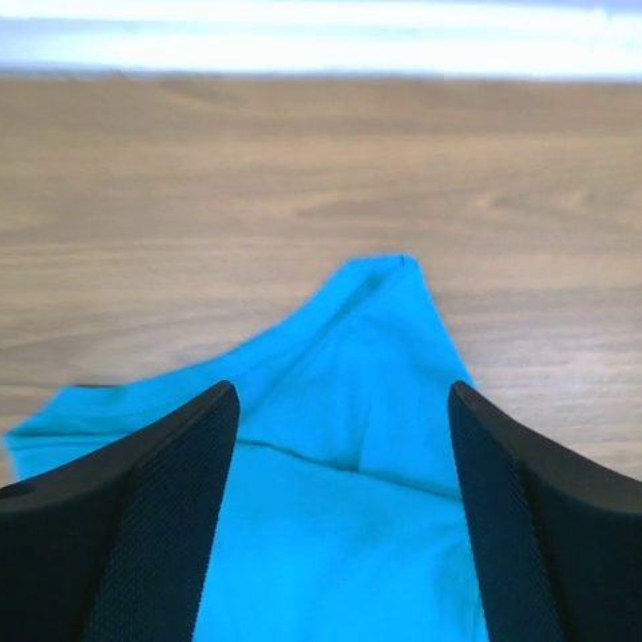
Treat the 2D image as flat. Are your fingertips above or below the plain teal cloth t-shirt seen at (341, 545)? Above.
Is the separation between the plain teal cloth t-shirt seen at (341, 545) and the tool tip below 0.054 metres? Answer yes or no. No.
